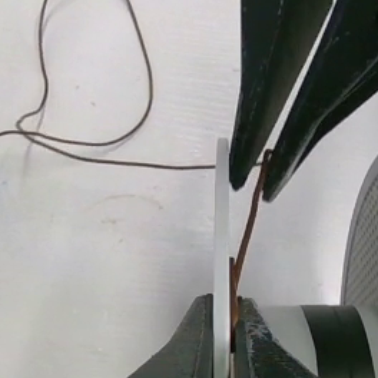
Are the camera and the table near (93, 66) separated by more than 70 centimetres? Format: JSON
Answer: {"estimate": false}
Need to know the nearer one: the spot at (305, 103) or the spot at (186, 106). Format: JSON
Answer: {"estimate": "spot at (305, 103)"}
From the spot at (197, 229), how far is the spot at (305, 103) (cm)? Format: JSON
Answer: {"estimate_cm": 18.1}
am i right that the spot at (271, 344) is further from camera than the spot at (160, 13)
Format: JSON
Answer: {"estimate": false}
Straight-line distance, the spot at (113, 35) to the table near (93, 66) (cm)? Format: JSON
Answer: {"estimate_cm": 3.0}
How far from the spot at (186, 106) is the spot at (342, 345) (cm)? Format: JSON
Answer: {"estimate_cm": 23.6}
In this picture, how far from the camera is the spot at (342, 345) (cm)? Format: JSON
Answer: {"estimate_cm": 17.4}
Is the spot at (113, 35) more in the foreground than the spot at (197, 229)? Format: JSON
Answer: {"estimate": false}
